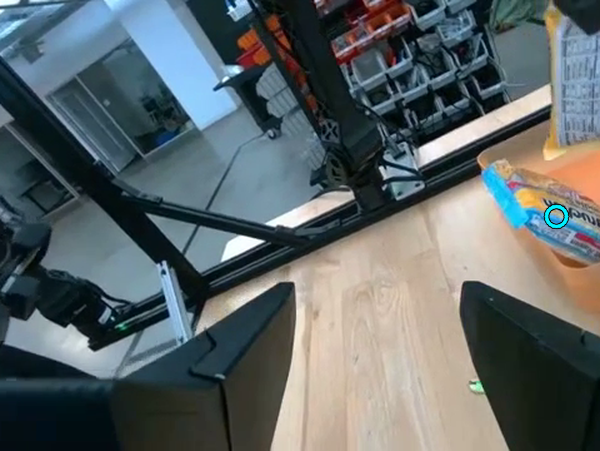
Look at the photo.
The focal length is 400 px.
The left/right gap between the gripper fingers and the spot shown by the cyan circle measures 18 centimeters right.
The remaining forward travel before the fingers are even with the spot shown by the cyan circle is 23 centimeters.
